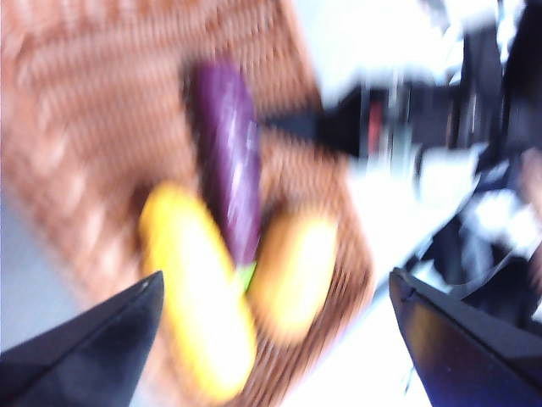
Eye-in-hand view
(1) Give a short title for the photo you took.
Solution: Colourful produce in a brown basket
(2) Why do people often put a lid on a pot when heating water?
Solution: A lid keeps heat in, so the water boils sooner.
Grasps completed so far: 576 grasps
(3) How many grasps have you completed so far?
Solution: 576 grasps
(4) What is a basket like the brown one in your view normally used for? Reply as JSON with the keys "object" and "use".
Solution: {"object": "basket", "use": "holding or carrying things"}
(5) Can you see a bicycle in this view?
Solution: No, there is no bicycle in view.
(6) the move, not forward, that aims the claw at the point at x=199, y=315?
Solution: 0.050 m left and 0.082 m down, roughly.
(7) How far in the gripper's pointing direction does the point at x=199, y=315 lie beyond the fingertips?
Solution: 0.093 m from the fingertips.
